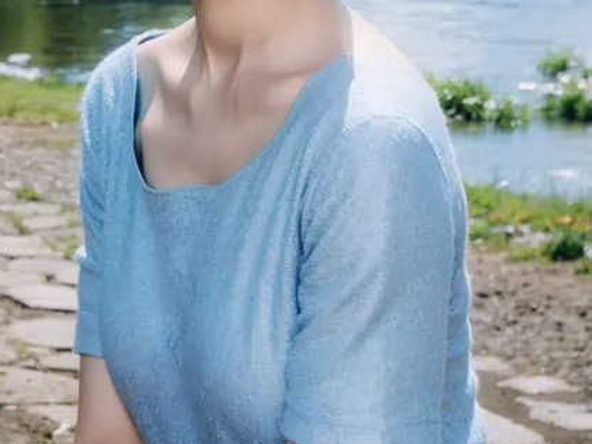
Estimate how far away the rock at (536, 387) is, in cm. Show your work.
Endpoints: (498, 386), (569, 384)
Physical size ≈ 20.1 cm
Size in pixels = √((569 − 498)² + (386 − 384)²) = 71 px
Focal length ≈ 1580 px
Depth = focal length × physical size / size in pixels = 1580 × 20.1 / 71 = 447.3 cm
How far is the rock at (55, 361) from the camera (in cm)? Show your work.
Endpoints: (37, 360), (78, 362)
Physical size ≈ 12.1 cm
Size in pixels = √((78 − 37)² + (362 − 360)²) = 41 px
Depth = focal length × physical size / size in pixels = 1580 × 12.1 / 41 = 466.3 cm
